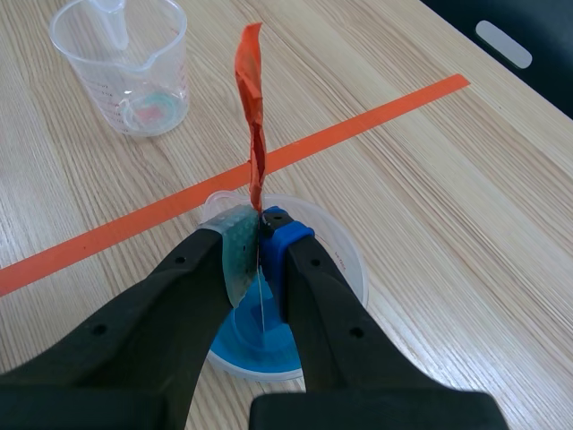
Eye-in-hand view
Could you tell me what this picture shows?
A black gripper with teal and blue fingertips holds a thin item with an orange strip at its top above a round container with a blue inside, near a clear measuring cup on a table with a line of orange tape.
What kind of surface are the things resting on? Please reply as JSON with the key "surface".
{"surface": "light wood-grain tabletop"}
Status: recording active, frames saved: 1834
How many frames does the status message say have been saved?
1834 frames
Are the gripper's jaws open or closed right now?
The gripper looks closed, with its fingertips brought together.
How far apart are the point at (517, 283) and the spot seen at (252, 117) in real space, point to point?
about 27.5 centimeters
